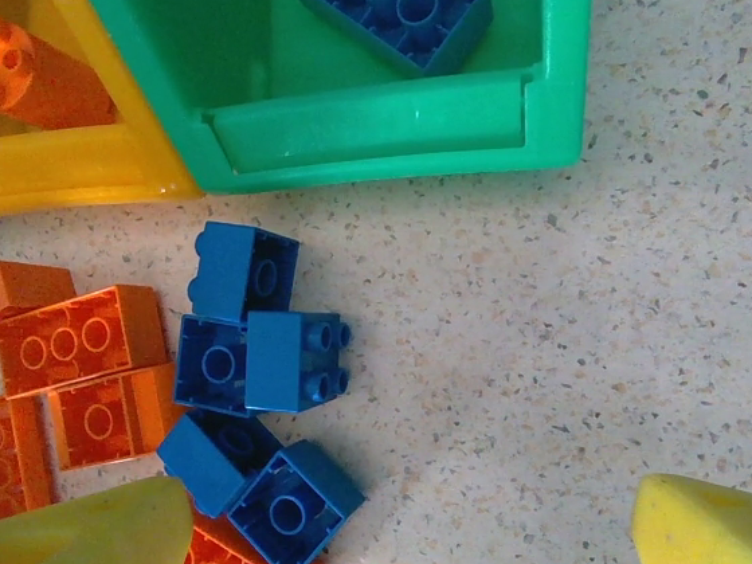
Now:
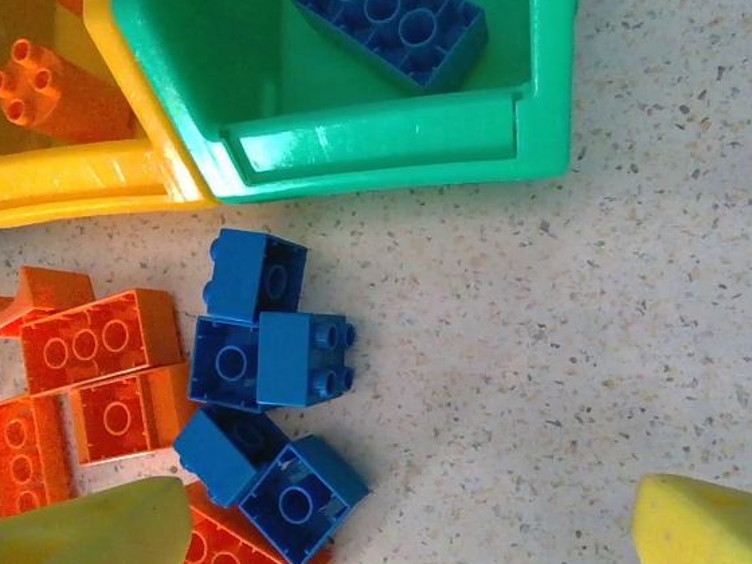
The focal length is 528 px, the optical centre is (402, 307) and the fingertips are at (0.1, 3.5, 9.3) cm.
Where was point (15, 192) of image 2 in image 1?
out of view
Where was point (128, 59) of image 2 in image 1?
[102, 38]
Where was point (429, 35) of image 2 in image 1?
[429, 13]
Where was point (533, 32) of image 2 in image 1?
[546, 8]
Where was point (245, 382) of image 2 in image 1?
[233, 384]
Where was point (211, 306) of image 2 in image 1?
[196, 304]
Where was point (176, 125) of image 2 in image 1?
[157, 110]
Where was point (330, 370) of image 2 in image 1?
[324, 373]
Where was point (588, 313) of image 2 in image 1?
[598, 312]
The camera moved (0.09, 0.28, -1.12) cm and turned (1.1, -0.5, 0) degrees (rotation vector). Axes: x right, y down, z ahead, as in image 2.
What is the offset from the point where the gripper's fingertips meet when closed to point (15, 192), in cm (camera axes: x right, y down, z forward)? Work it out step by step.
Match in image 1: out of view, so can't triangulate
Depth by eye ≈ 20.3 cm
Right of the camera ≈ -15.1 cm
Down from the camera ≈ -4.5 cm
From the fingertips = (right, down, depth) - fingertips = (-15.1, -4.5, 20.3) - (0.1, 3.5, 9.3) = (-15.2, -8.0, 11.0) cm
Would the fingertips close on that exact spot? no
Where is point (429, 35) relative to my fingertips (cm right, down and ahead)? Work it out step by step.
Match in image 1: (429, 13)
Lens distortion: small
Without the rotation = (429, 13) rotated by (-1.1, 0.5, 0) degrees = (433, 26)
Parallax in y = 26 - 35 = -9 px, too small to triangulate
Depth by eye ≈ 18.1 cm
Right of the camera = (x - centre x) × depth / focal length = (429 - 402) × 18.1 / 528 = 0.9 cm
Down from the camera = (y - centre y) × depth / focal length = (35 - 307) × 18.1 / 528 = -9.3 cm
From the fingertips = (right, down, depth) - fingertips = (0.9, -9.3, 18.1) - (0.1, 3.5, 9.3) = (0.8, -12.8, 8.8) cm
Would the fingertips close on that exact spot? no
